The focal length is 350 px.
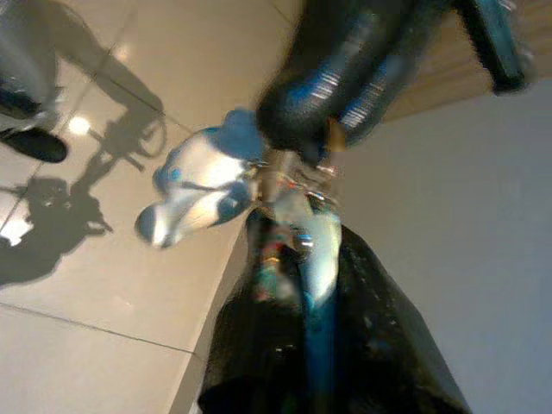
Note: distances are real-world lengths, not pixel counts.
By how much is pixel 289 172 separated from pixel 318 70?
0.95 inches

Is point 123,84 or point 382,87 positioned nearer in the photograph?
point 382,87

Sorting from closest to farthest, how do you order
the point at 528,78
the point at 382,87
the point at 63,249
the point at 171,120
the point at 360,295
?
the point at 360,295, the point at 382,87, the point at 528,78, the point at 63,249, the point at 171,120

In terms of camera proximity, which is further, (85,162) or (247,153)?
(85,162)

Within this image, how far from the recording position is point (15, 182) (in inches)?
26.29

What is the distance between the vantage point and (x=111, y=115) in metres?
0.776

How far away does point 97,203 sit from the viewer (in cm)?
74.4

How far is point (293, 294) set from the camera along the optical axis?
64 mm

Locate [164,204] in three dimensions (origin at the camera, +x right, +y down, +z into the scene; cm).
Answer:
(-3.1, 0.0, 9.9)

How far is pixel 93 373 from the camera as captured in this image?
72.6cm

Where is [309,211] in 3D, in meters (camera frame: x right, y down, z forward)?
(0.008, 0.002, 0.073)

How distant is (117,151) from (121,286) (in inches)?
11.81

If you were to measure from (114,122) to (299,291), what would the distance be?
82.0cm

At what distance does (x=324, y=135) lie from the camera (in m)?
0.081

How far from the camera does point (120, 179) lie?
2.538ft

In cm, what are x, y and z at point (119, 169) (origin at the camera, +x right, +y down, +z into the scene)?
(-34.1, -7.5, 77.4)

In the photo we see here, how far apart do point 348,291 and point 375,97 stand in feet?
0.161

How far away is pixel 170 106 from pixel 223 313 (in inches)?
33.86

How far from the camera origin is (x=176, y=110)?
857 millimetres

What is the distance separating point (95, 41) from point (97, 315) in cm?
59.8

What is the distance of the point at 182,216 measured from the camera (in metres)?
0.097

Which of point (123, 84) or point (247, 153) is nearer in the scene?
point (247, 153)

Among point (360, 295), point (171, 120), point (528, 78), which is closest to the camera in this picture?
point (360, 295)
